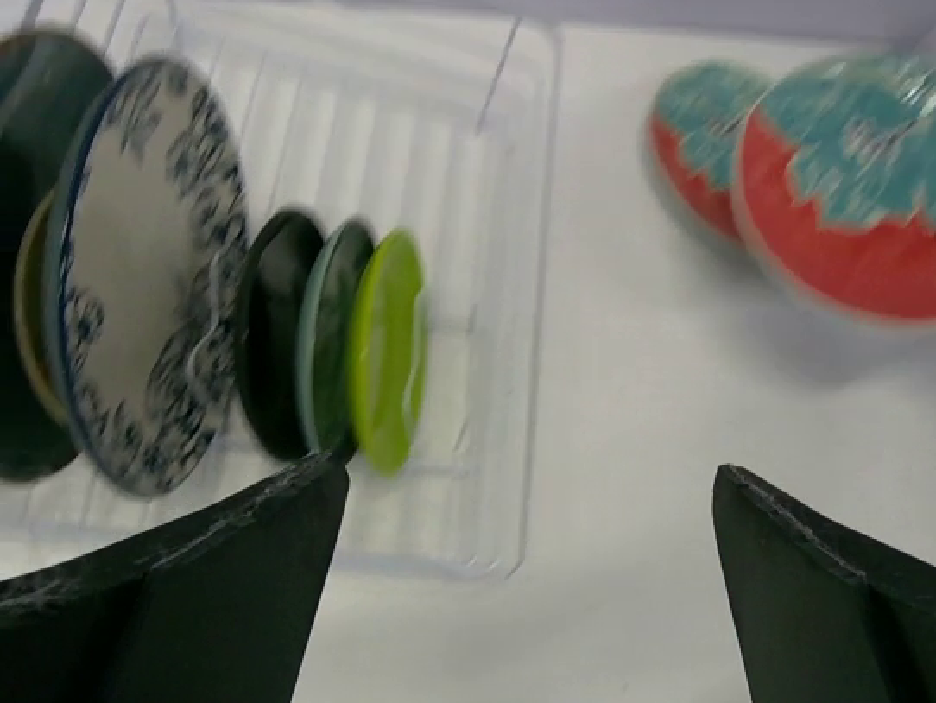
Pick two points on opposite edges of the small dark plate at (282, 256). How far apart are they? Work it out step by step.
True size ~ 12.9 cm
Edges: (267, 450), (285, 209)
Size in pixels = sqrt((285 - 267)**2 + (450 - 209)**2) = 242 px
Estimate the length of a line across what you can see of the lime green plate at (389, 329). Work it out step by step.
True size ~ 13.6 cm
Edges: (380, 472), (395, 232)
Size in pixels = sqrt((395 - 380)**2 + (472 - 232)**2) = 240 px
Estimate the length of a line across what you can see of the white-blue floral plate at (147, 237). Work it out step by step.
True size ~ 20.0 cm
Edges: (121, 487), (165, 58)
Size in pixels = sqrt((165 - 121)**2 + (487 - 58)**2) = 431 px
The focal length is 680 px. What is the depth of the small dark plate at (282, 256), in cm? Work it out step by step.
Depth = focal length * true size / size in pixels = 680 * 12.9 / 242 = 36.2 cm
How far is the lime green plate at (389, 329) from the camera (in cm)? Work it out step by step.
Depth = focal length * true size / size in pixels = 680 * 13.6 / 240 = 38.5 cm
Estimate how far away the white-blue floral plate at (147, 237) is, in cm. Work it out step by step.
Depth = focal length * true size / size in pixels = 680 * 20.0 / 431 = 31.6 cm
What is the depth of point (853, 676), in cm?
7.9
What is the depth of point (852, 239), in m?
0.468
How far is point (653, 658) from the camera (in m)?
0.494
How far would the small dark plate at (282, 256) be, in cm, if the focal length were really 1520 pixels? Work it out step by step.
Depth = focal length * true size / size in pixels = 1520 * 12.9 / 242 = 81.0 cm
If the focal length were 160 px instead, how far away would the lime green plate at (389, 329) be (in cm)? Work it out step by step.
Depth = focal length * true size / size in pixels = 160 * 13.6 / 240 = 9.1 cm
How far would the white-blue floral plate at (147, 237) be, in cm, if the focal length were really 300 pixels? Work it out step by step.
Depth = focal length * true size / size in pixels = 300 * 20.0 / 431 = 13.9 cm
